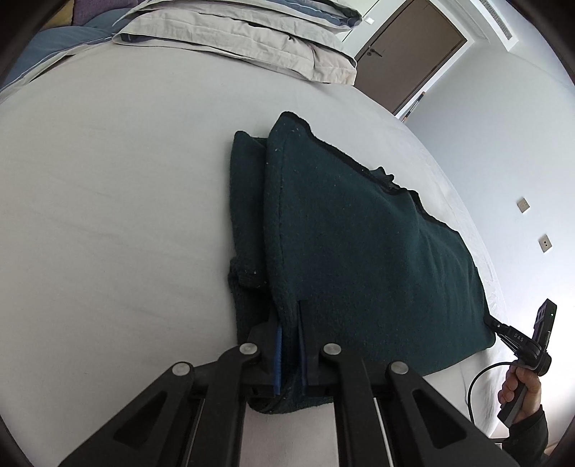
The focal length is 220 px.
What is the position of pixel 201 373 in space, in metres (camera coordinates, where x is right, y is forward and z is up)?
(-0.032, 0.068, -0.046)

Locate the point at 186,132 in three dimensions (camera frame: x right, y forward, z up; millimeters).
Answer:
(-100, 178, 114)

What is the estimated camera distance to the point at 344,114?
18.57 inches

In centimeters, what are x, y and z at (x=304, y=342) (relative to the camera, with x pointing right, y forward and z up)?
(0.6, 8.5, -3.9)

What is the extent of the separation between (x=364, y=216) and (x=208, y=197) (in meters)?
0.139

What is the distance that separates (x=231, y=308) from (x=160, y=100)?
255 millimetres

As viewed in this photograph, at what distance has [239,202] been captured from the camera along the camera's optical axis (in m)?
0.152

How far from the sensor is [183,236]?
128mm

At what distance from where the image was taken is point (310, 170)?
195 millimetres

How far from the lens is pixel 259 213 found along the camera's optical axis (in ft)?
0.481

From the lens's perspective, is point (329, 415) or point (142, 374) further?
point (329, 415)

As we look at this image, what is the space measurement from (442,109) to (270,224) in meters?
2.813

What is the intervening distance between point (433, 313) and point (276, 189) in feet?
0.659

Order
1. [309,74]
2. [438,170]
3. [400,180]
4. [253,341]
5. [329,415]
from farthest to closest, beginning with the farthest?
[438,170] > [309,74] > [400,180] > [329,415] > [253,341]

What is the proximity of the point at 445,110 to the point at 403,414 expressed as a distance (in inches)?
111.09

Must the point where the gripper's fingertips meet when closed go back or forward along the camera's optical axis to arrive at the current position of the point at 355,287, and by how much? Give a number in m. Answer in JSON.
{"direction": "forward", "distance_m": 0.022}

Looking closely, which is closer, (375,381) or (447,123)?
(375,381)

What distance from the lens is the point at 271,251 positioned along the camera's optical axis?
4.96 inches

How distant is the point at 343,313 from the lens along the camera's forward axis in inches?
5.36

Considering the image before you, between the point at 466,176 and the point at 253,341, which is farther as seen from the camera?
the point at 466,176

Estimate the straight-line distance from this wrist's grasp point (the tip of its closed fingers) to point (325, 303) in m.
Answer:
0.023

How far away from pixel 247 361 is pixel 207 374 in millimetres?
16

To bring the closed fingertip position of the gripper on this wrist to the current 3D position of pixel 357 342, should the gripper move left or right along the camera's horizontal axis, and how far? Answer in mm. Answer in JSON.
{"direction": "right", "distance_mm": 45}

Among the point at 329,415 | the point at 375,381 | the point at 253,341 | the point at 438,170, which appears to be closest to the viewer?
the point at 375,381

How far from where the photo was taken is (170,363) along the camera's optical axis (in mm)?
88

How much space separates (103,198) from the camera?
10.8 cm

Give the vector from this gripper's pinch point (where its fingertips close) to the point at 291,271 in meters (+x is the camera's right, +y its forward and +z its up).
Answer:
(0.002, -0.002, 0.021)
